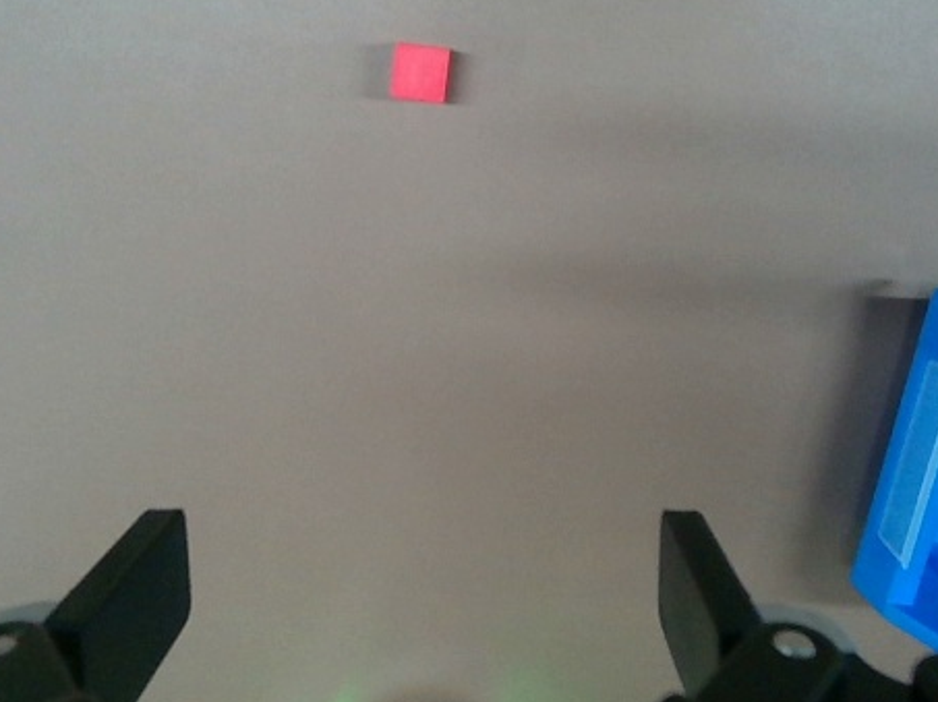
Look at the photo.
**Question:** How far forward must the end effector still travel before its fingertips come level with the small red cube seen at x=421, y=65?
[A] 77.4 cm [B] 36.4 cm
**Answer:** [B] 36.4 cm

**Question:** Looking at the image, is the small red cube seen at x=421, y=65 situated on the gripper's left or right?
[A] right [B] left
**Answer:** [B] left

